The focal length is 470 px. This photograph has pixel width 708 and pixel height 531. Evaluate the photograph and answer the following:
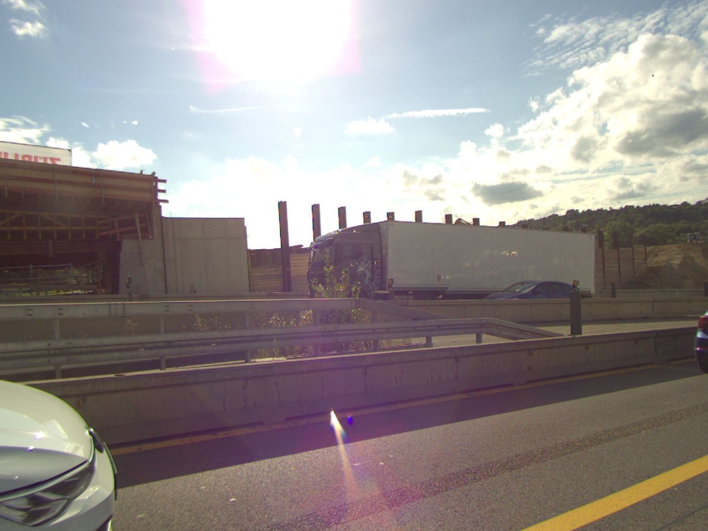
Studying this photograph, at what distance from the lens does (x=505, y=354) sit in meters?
7.05

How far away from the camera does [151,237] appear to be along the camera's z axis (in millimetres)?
22444

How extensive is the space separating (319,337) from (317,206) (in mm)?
20513

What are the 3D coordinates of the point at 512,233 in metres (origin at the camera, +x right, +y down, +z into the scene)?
(8.05, -1.54, 24.83)

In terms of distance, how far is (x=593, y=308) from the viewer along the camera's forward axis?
19038 mm

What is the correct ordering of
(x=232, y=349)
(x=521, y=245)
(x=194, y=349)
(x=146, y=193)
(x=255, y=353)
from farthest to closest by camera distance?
(x=521, y=245) > (x=146, y=193) > (x=255, y=353) > (x=232, y=349) > (x=194, y=349)

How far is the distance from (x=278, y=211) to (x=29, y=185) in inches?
472

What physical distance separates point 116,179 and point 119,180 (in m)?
0.13

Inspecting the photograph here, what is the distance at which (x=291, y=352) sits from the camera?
9.00 m

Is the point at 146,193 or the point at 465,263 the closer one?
the point at 146,193

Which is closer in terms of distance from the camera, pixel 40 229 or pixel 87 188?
pixel 87 188

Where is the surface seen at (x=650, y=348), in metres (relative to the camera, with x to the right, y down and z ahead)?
(5.63, 1.52, 9.39)

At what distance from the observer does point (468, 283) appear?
919 inches

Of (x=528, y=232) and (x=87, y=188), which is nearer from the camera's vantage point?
(x=87, y=188)

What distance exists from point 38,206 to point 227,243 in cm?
890

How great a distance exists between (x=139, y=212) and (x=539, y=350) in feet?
66.0

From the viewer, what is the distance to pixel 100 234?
79.2 feet

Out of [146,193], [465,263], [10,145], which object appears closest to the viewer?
[10,145]

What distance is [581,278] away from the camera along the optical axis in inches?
1071

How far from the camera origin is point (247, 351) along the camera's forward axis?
24.5ft

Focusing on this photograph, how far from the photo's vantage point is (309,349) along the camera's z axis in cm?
955

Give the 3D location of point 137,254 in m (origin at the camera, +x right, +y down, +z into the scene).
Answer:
(-10.44, -0.52, 21.98)

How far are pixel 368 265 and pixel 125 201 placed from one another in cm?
1139
